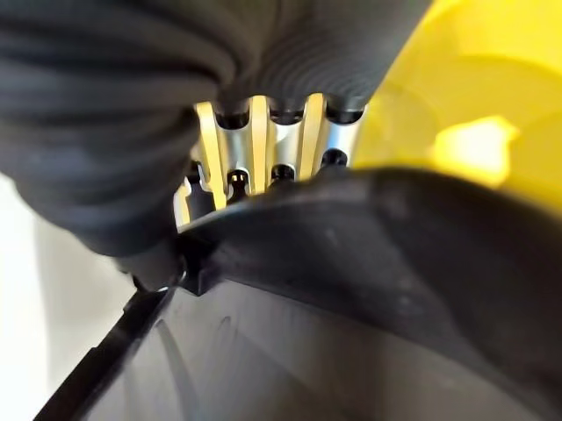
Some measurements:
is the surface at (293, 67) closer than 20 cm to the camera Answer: yes
